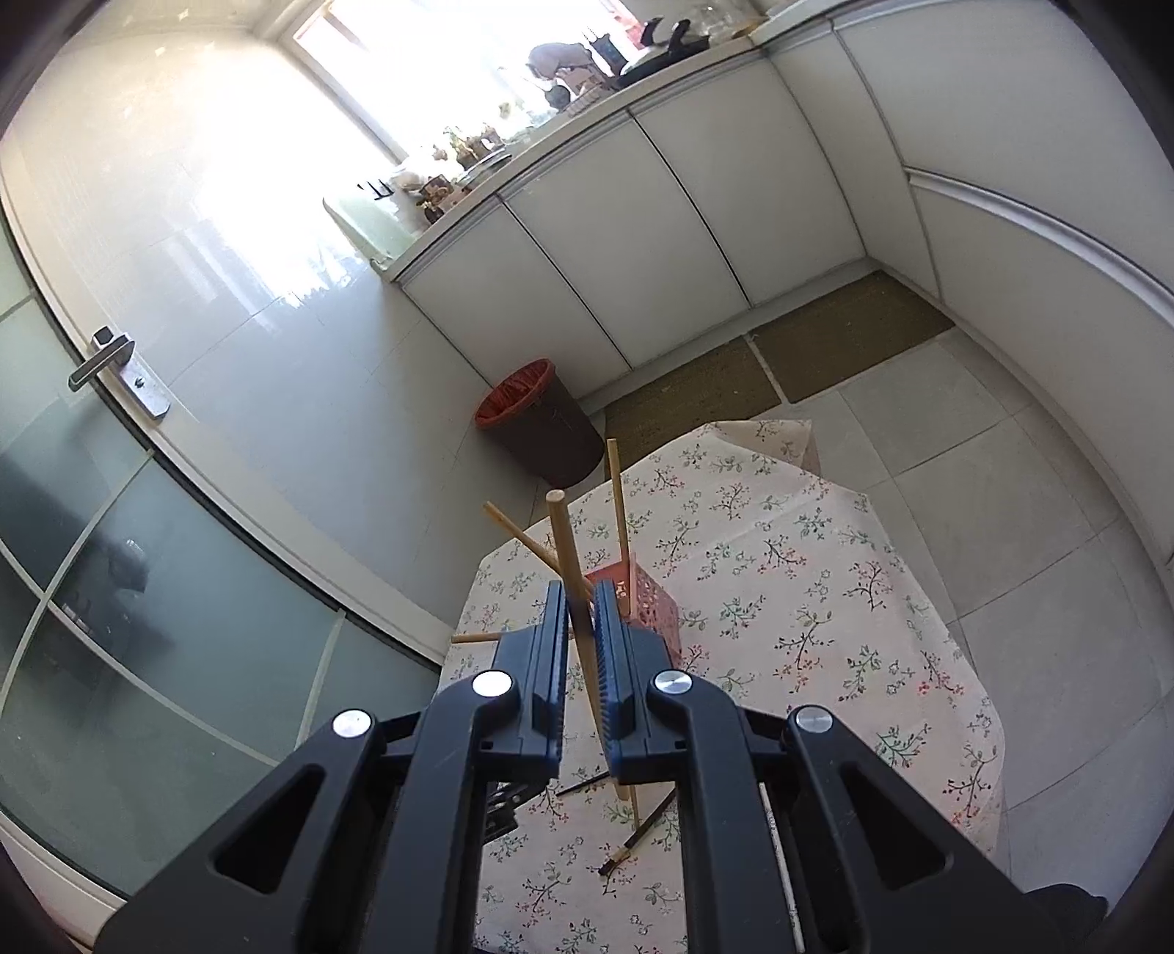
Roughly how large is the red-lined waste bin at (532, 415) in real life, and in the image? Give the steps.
True span ~ 36.4 cm
Edges: (505, 379), (573, 484)
Span in the image = sqrt((573 - 505)**2 + (484 - 379)**2) = 125 px
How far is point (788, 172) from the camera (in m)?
0.85
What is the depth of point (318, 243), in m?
0.91
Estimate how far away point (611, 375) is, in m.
1.34
